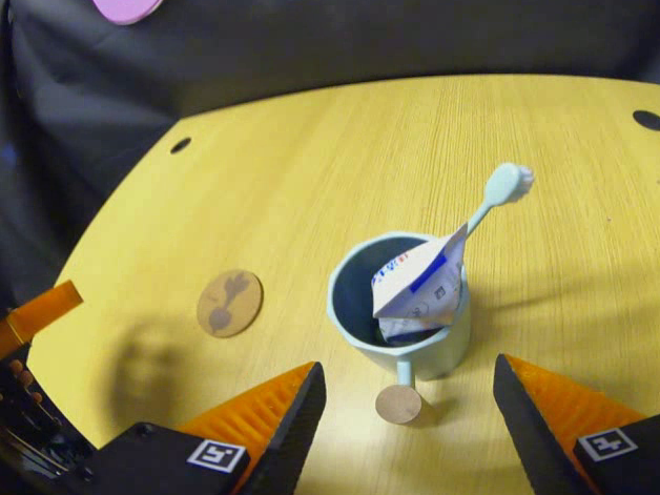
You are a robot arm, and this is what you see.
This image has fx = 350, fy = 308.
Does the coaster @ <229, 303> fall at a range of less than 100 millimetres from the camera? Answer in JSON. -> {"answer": false}
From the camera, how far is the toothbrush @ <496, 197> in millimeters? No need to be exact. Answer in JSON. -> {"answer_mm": 114}
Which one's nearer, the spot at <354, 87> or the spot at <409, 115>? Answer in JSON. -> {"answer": "spot at <409, 115>"}
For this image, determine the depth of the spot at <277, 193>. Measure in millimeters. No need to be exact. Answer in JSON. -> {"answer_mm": 401}
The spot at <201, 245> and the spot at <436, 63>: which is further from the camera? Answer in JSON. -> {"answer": "spot at <436, 63>"}
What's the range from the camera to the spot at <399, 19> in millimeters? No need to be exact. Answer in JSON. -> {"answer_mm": 413}
